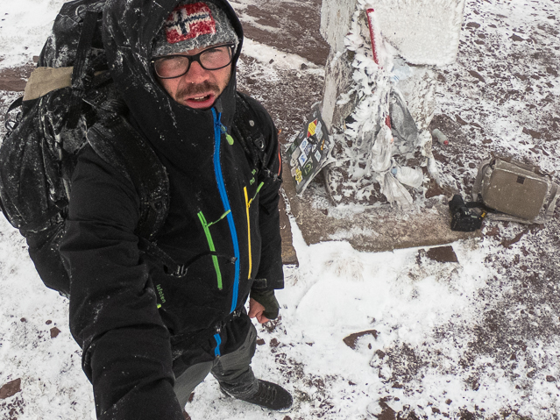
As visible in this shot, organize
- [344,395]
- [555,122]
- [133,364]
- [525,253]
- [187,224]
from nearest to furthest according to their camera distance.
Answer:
[133,364] → [187,224] → [344,395] → [525,253] → [555,122]

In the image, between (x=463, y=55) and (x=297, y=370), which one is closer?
(x=297, y=370)

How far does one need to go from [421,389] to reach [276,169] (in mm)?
2417

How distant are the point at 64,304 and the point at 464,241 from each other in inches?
143

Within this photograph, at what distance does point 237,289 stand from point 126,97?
1.13 meters

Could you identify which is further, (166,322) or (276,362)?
(276,362)

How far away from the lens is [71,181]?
2.06 m

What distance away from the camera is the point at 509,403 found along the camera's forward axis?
15.0 ft

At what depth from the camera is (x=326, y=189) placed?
549 cm

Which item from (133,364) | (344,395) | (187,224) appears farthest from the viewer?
(344,395)

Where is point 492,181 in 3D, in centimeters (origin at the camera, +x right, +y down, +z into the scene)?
(193, -31, 541)

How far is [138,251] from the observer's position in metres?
2.12

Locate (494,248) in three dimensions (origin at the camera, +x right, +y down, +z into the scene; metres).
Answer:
(1.92, 0.30, 5.46)

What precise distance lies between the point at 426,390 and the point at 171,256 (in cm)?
285

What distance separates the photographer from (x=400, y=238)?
5.26 meters

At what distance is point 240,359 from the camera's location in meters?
3.61

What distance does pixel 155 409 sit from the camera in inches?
75.0

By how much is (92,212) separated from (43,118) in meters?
0.62

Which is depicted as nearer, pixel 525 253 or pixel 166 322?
pixel 166 322

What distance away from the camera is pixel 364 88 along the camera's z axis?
5.09 meters

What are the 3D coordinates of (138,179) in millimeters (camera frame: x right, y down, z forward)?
(-565, -125, 2095)

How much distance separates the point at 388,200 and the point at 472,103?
2435 millimetres

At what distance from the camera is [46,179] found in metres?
2.30
